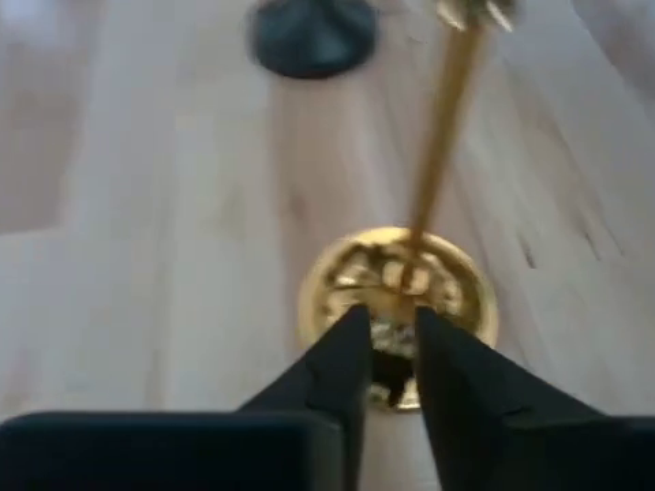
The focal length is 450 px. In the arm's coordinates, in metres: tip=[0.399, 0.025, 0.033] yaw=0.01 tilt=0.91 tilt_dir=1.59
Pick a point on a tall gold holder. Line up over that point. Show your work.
Tall gold holder: at (390, 268)
Where the gripper would land: (386, 370)
Error right in the picture: about 0.002 m
Error up in the picture: about 0.036 m
Picture right, in the arm's axes = (cos(yaw), sin(yaw)) = (cos(0.01), sin(0.01)) = (1.000, 0.010)
Picture up, in the arm's axes = (-sin(yaw), cos(yaw)) = (-0.010, 1.000)
Move = error right * picture right + error up * picture up = 0.002 * (1.000, 0.010) + 0.036 * (-0.010, 1.000) = (0.002, 0.036) m
Goal = tip + move = (0.399, 0.025) + (0.002, 0.036) = (0.401, 0.061) m
Length of the move = sqrt(0.002^2 + 0.036^2) = 0.036 m
Lined up before the move (within 0.02 m)? 0.036 >= 0.02, so no
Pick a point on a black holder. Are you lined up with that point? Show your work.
Black holder: at (314, 34)
Where the gripper would land: (386, 370)
Error right in the picture: about -0.029 m
Error up in the picture: about 0.157 m
Picture right, in the arm's axes = (cos(yaw), sin(yaw)) = (cos(0.01), sin(0.01)) = (1.000, 0.010)
Picture up, in the arm's axes = (-sin(yaw), cos(yaw)) = (-0.010, 1.000)
Move = error right * picture right + error up * picture up = -0.029 * (1.000, 0.010) + 0.157 * (-0.010, 1.000) = (-0.031, 0.157) m
Goal = tip + move = (0.399, 0.025) + (-0.031, 0.157) = (0.368, 0.182) m
Length of the move = sqrt((-0.031)^2 + 0.157^2) = 0.160 m
Lined up (within 0.02 m)? 0.160 >= 0.02, so no
